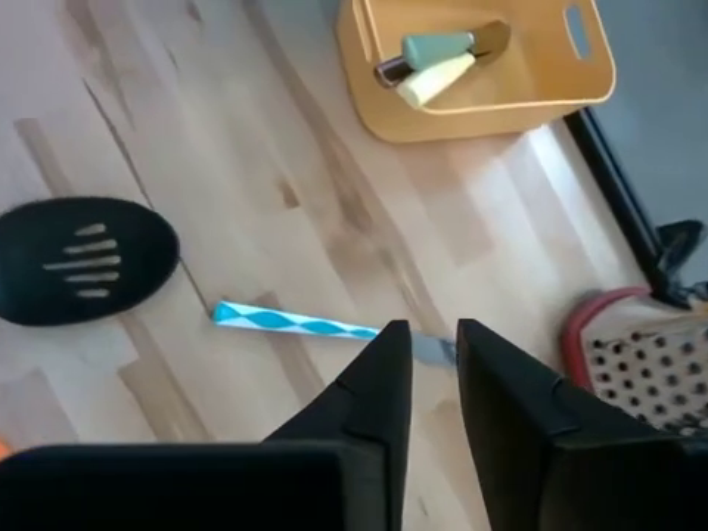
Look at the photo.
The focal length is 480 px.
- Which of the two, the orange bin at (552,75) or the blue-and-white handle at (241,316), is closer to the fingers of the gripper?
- The blue-and-white handle.
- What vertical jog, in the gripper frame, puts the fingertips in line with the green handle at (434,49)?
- 7.4 centimeters up.
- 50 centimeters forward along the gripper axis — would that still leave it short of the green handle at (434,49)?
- No.
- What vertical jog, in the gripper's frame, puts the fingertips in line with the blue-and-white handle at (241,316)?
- 7.9 centimeters down.
